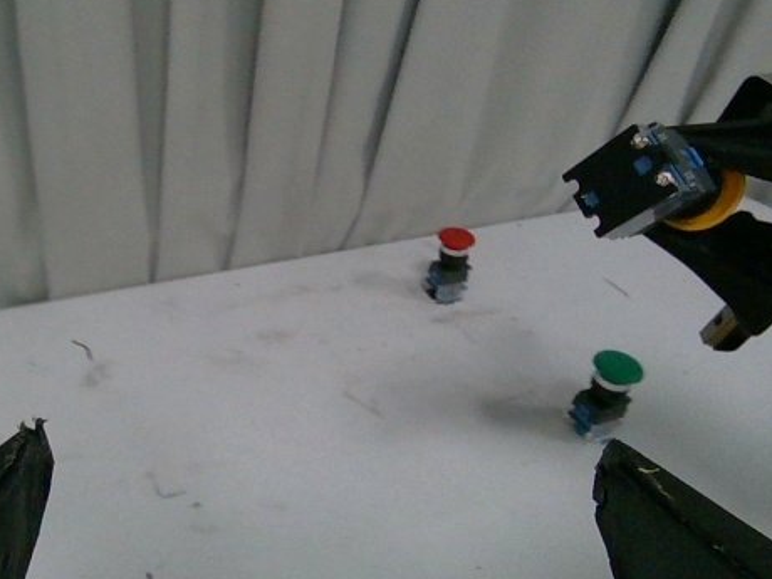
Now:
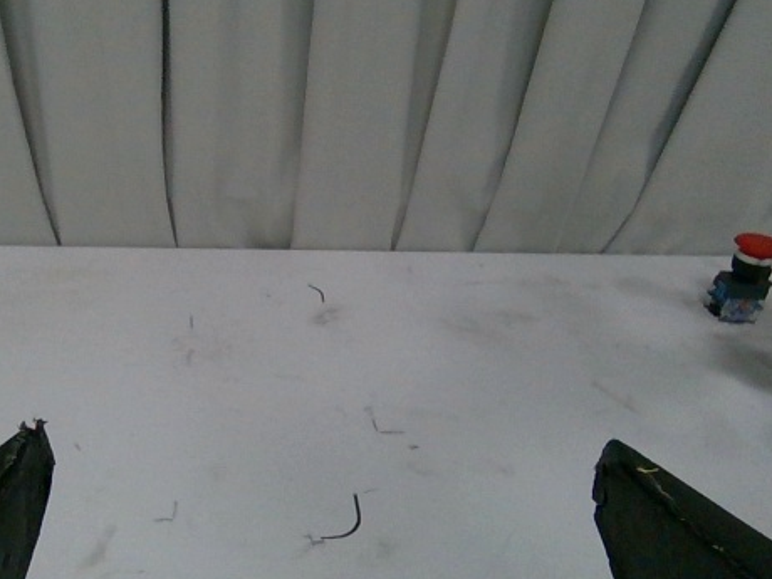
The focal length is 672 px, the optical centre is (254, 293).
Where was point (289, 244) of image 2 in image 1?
[46, 294]
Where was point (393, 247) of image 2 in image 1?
[152, 279]
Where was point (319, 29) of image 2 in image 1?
[32, 92]
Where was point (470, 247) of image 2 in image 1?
[225, 266]
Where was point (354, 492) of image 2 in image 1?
[147, 571]
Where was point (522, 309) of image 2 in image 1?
[278, 326]
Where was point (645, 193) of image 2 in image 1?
[366, 196]
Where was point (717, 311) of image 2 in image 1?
[434, 295]
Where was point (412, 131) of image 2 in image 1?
[148, 173]
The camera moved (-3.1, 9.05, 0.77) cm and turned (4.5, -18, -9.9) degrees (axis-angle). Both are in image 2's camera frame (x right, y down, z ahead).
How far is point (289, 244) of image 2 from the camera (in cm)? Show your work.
In image 1: (46, 294)
Lens distortion: small
Corrected for the turn = (46, 294) rotated by (-4.5, 18, 9.9) degrees = (261, 329)
Shift in y = 329 - 244 = 85 px
Pixels from centre = 329 - 293 = 36 px
Depth = (focal length · move down - pixels from centre · move ahead) / shift = (672 · 9.05 - 36 · 0.77) / 85 = (6081.6 - 27.72) / 85 = 6053.88 / 85 = 71.2 cm
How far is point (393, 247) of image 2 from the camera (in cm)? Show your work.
In image 1: (152, 279)
Lens distortion: small
Corrected for the turn = (152, 279) rotated by (-4.5, 18, 9.9) degrees = (363, 333)
Shift in y = 333 - 247 = 86 px
Pixels from centre = 333 - 293 = 40 px
Depth = (focal length · move down - pixels from centre · move ahead) / shift = (672 · 9.05 - 40 · 0.77) / 86 = (6081.6 - 30.8) / 86 = 6050.8 / 86 = 70.4 cm
